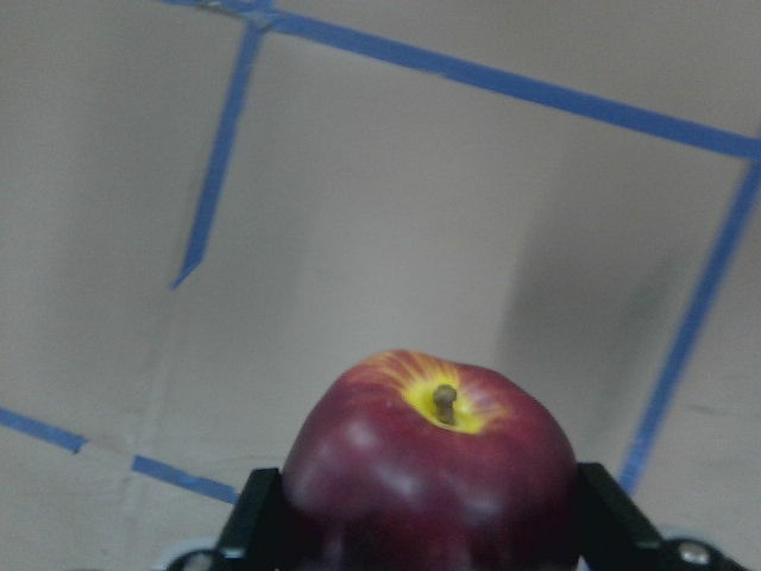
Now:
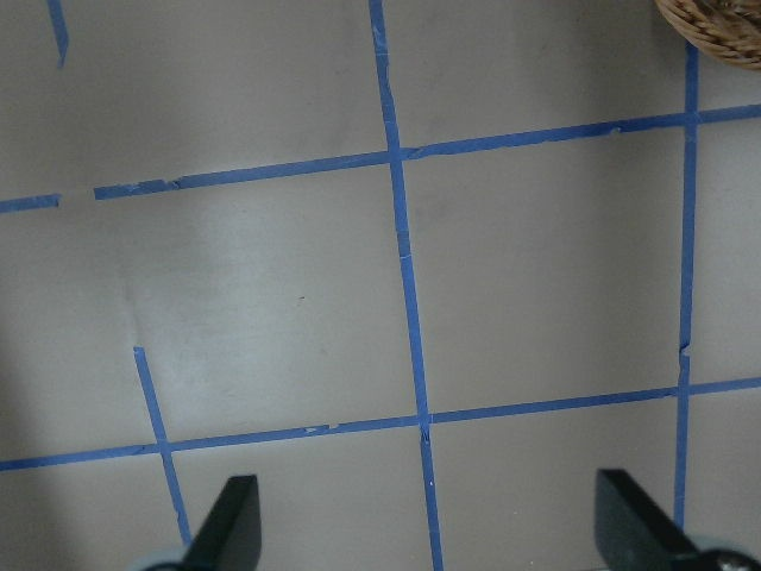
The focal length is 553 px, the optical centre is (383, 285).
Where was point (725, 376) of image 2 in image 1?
out of view
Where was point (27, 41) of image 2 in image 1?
[145, 233]
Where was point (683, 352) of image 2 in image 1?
out of view
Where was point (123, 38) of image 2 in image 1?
[277, 290]
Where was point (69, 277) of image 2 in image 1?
[49, 541]
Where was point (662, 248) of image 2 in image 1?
out of view
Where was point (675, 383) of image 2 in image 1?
out of view
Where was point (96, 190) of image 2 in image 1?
[141, 457]
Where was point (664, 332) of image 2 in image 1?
out of view
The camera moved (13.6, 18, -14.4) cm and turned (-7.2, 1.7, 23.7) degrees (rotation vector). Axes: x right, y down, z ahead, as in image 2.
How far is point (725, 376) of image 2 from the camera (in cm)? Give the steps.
Same point in image 1: out of view, so can't triangulate
Depth ≈ 49.6 cm
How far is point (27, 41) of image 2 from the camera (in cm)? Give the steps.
Same point in image 1: (145, 233)
Lens distortion: small
With the camera's turn undone = (145, 233) rotated by (7.2, -1.7, -23.7) degrees = (108, 269)
Shift in y = 269 − 41 = 228 px
Pixels from centre = 269 − 285 = -16 px
Depth = (focal length × move down − pixels from centre × move ahead) / shift = (553 × 18 − (-16) × (-14.4)) / 228 = (9954 − 230.4) / 228 = 9723.6 / 228 = 42.6 cm
